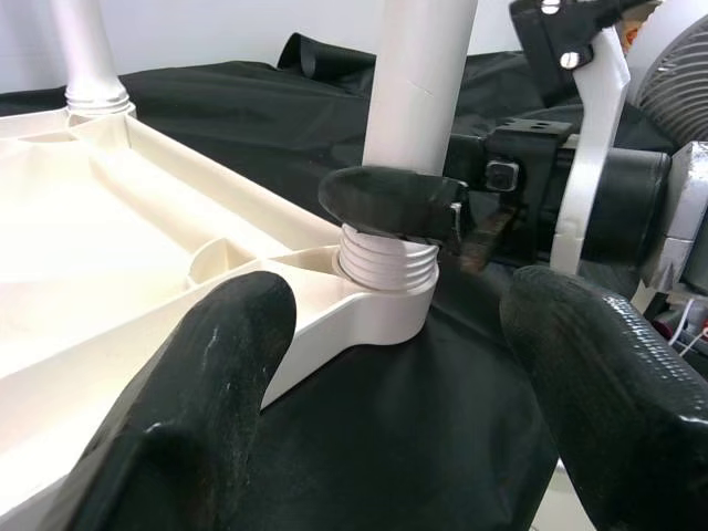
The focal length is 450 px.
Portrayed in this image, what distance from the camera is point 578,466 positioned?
7.0cm

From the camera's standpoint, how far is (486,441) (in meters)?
0.18

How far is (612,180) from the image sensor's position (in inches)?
6.26

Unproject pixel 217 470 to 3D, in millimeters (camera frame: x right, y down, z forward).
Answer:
(-19, 28, 60)

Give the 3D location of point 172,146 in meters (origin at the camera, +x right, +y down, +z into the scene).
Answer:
(-0.136, -0.083, 0.323)

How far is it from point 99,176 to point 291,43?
1.398 ft

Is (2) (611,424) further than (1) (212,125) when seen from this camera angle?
No

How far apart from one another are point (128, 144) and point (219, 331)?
13.98 inches

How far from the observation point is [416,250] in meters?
0.20

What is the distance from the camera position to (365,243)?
206 millimetres

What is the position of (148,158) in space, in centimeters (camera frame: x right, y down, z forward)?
(-16.5, -8.0, 34.7)

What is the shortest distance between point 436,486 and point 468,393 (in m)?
0.05

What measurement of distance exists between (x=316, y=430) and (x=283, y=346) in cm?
10.3

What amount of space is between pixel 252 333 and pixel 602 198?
13.7 centimetres

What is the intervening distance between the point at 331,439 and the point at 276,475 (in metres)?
0.03

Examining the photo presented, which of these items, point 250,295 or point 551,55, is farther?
point 551,55

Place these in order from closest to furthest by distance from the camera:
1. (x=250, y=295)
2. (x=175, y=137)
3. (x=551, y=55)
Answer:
(x=250, y=295) → (x=551, y=55) → (x=175, y=137)

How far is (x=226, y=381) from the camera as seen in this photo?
0.211 ft

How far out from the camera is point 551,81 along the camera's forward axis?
15.0cm

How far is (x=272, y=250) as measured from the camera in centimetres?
26.2

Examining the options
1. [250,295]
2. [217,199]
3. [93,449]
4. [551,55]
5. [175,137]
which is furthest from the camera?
[175,137]

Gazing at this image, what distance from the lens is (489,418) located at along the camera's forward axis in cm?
19.3

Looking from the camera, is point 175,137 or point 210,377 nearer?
point 210,377
